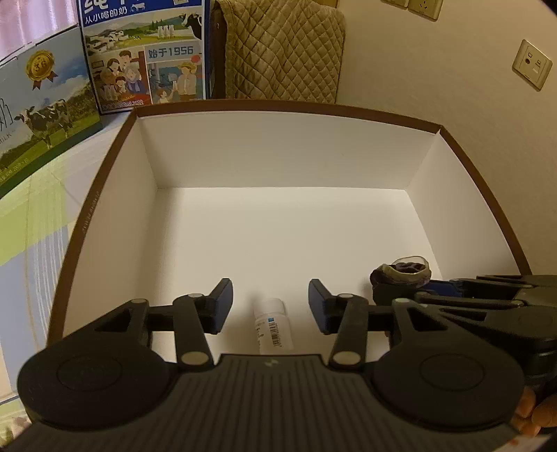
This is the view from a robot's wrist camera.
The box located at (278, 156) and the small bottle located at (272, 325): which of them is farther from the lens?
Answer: The box is more distant.
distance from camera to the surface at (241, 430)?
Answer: Somewhere near 38 mm.
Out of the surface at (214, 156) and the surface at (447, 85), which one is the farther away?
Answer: Farther: the surface at (447, 85)
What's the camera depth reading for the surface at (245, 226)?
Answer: Depth: 280 mm.
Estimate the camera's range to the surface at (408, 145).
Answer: 271 mm.
